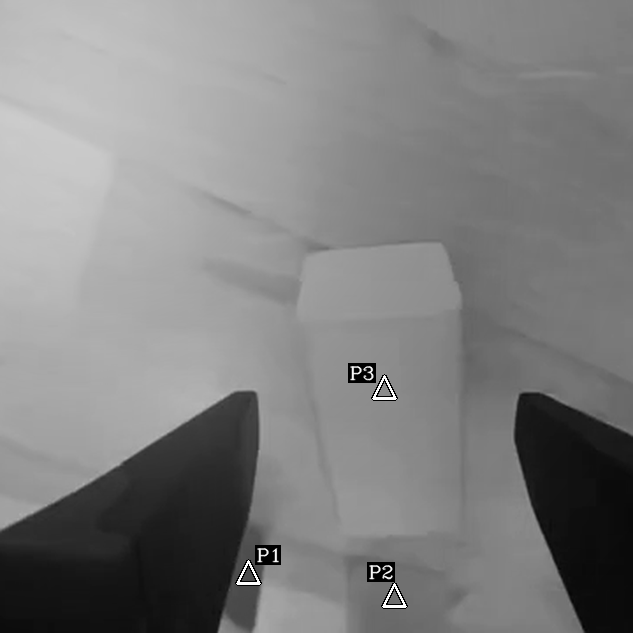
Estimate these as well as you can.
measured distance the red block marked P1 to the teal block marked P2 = 4.4 centimeters
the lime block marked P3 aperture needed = 2.8 centimeters
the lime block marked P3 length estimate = 6.5 centimeters
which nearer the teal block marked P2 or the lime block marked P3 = the lime block
